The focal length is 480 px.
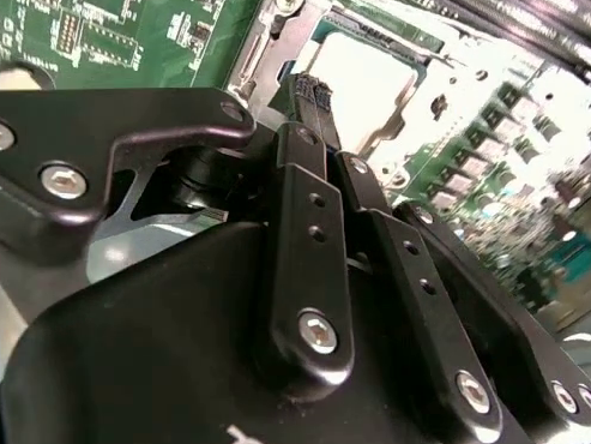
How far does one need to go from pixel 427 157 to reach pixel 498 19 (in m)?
0.063

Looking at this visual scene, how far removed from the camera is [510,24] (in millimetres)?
175

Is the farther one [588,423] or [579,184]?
[579,184]

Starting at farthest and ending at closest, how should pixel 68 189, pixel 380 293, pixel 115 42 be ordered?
pixel 115 42 > pixel 380 293 > pixel 68 189

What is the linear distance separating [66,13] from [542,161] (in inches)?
7.91

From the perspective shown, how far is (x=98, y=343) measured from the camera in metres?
0.059

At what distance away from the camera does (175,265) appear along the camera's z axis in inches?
3.03

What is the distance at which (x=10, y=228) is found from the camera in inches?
2.75

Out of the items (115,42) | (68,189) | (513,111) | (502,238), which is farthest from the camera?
(502,238)

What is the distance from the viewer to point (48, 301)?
0.070 metres

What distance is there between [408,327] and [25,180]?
0.068 m

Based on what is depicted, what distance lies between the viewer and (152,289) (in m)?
0.071

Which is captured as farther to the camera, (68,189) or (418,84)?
(418,84)

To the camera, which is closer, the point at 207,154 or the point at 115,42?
the point at 207,154

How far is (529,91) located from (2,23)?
0.671ft

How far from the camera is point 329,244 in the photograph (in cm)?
9.2

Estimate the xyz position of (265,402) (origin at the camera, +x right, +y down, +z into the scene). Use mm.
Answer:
(-4, 25, 65)

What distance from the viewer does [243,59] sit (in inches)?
6.85

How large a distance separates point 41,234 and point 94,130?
0.026 m

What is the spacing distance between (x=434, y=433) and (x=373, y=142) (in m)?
0.139

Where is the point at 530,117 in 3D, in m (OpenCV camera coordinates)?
(0.098, -0.044, 0.202)

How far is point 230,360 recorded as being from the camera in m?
0.068

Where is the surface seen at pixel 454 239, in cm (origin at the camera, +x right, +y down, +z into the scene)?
(4.3, 0.5, 13.3)
